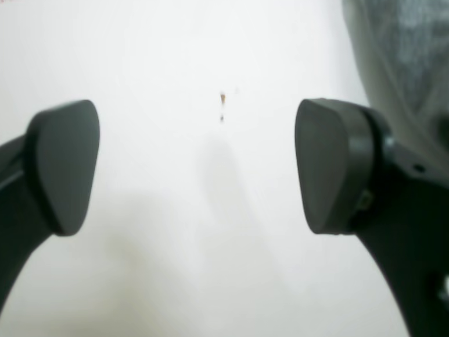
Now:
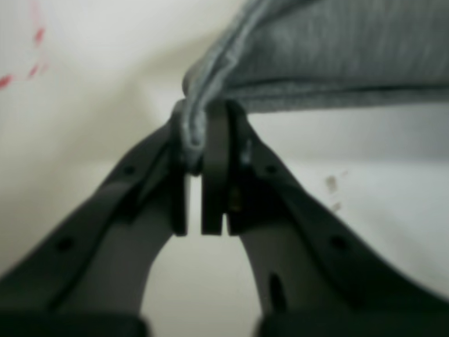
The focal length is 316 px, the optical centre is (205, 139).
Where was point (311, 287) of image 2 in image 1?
on the gripper
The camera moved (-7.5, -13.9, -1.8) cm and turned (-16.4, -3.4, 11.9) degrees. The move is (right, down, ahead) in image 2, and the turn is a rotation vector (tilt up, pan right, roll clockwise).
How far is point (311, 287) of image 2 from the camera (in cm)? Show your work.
Match in image 1: it moves with the camera, so can't triangulate
Depth ≈ 6.1 cm
